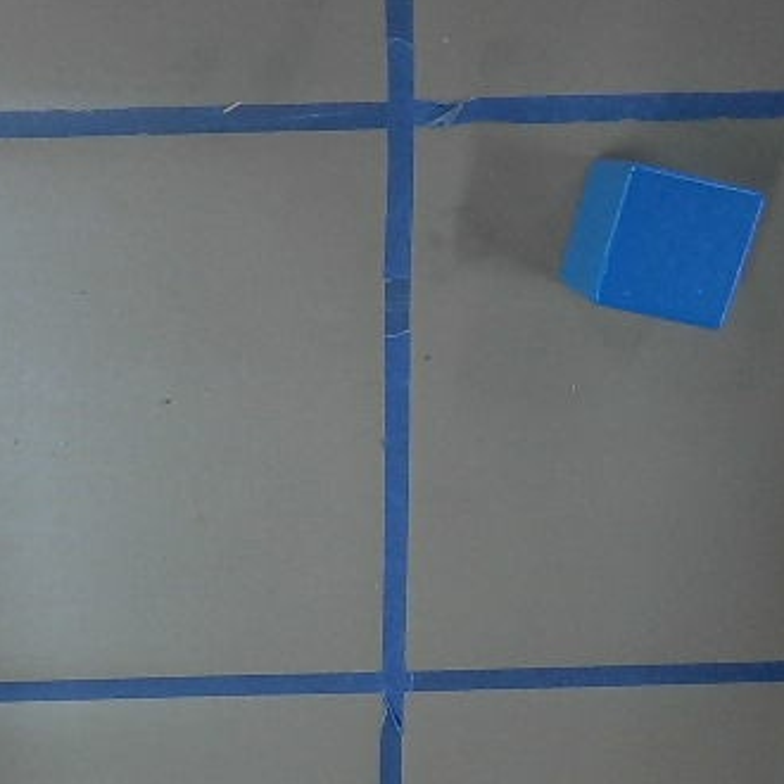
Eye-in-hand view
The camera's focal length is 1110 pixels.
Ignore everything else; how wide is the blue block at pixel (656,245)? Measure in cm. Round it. About 6 centimeters
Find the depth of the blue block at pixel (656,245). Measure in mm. About 382 millimeters
